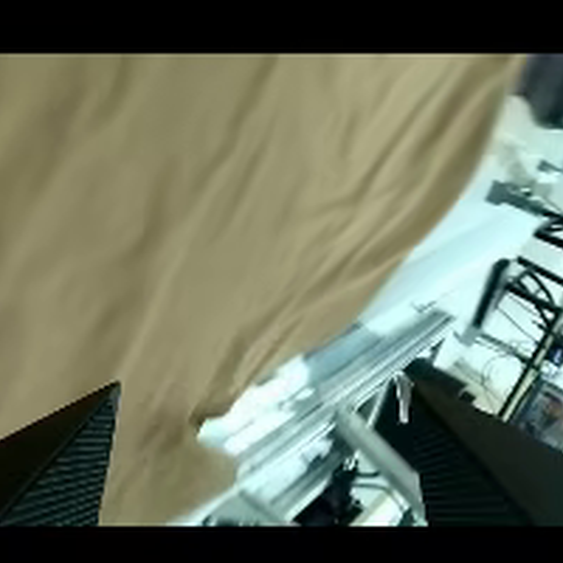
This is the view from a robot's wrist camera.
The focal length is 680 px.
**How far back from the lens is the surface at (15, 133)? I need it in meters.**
about 0.237 m

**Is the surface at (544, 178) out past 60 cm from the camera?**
yes

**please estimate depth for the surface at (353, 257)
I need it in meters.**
about 0.568 m

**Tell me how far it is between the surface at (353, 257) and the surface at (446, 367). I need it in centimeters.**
about 64.3 cm

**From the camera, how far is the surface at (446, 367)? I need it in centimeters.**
about 114.9 cm

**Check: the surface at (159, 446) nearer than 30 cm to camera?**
no

